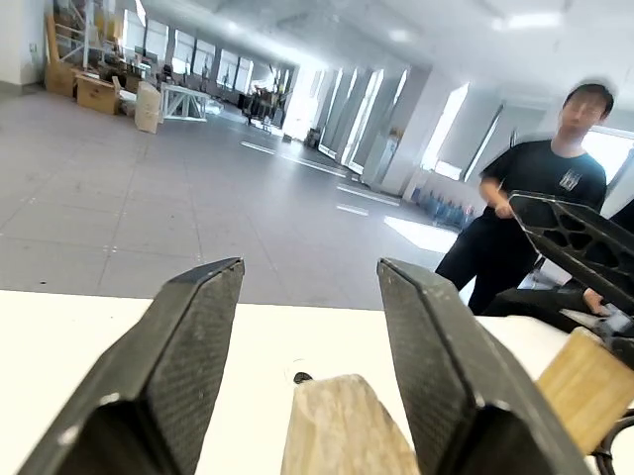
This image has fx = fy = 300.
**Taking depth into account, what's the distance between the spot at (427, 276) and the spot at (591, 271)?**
They're about 0.121 metres apart.

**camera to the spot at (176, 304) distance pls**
Close to 0.067 metres.

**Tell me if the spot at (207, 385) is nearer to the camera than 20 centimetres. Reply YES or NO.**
YES

